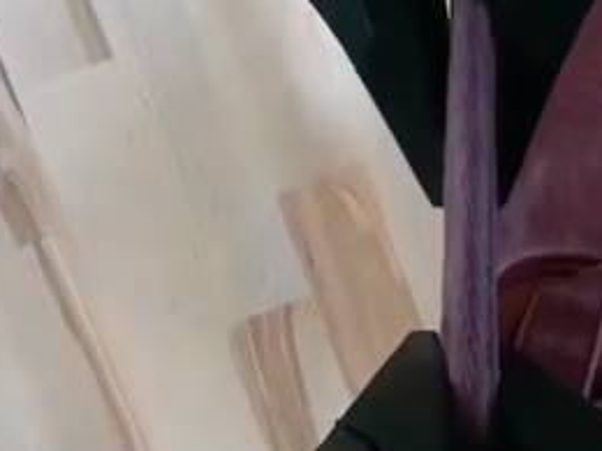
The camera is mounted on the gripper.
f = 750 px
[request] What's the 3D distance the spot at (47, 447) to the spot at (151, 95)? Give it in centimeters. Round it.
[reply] 16
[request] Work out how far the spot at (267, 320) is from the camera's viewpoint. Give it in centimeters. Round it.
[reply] 34
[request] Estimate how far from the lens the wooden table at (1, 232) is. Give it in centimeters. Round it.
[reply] 33
